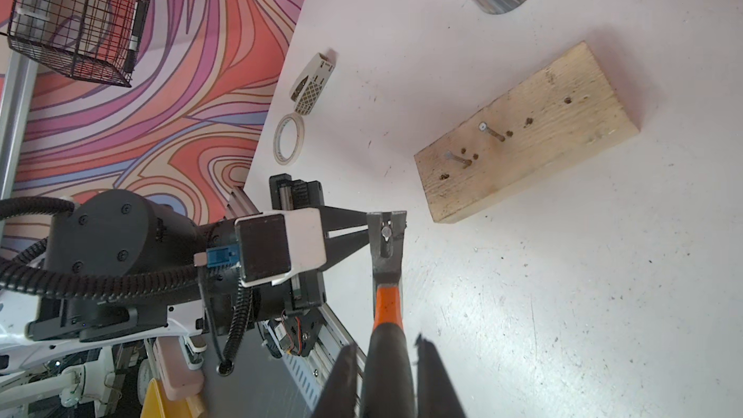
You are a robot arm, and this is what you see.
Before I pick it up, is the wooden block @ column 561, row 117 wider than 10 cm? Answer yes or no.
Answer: no
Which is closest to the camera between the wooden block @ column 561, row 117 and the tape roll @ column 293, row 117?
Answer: The wooden block is nearer the lens.
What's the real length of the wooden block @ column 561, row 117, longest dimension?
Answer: Maybe 19.9 cm.
